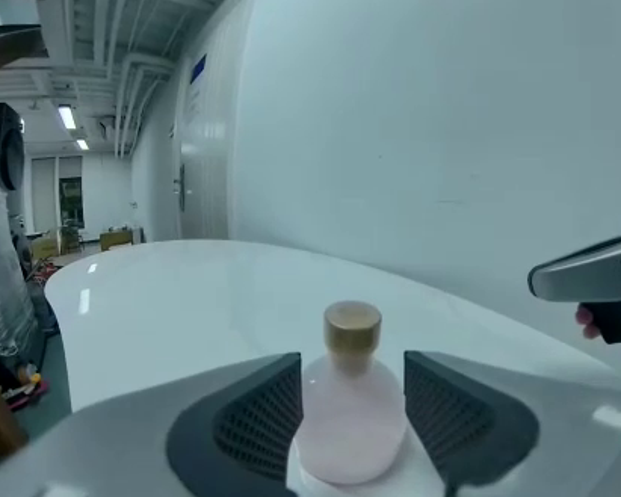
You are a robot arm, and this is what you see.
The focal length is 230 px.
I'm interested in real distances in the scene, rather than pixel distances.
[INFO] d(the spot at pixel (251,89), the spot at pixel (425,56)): 66.1 centimetres.
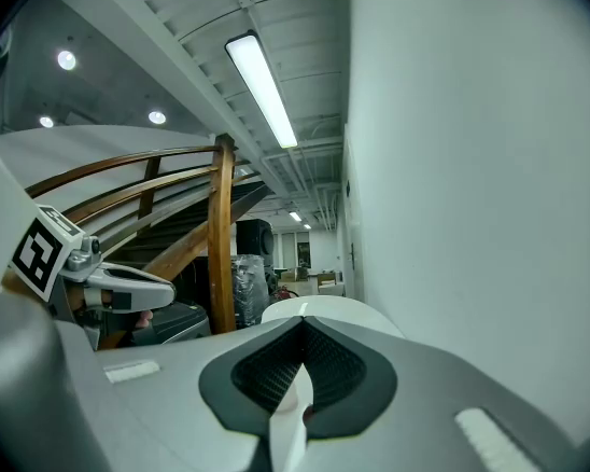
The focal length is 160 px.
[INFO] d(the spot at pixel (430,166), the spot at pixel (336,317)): 66.9 centimetres.
